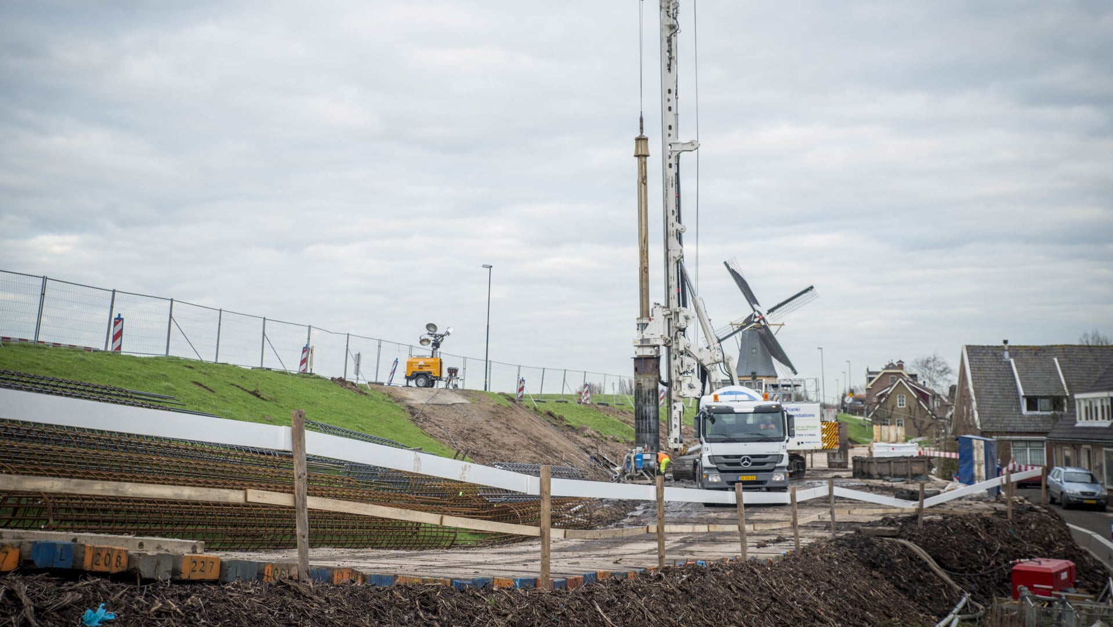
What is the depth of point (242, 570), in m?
5.750
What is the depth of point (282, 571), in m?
5.965
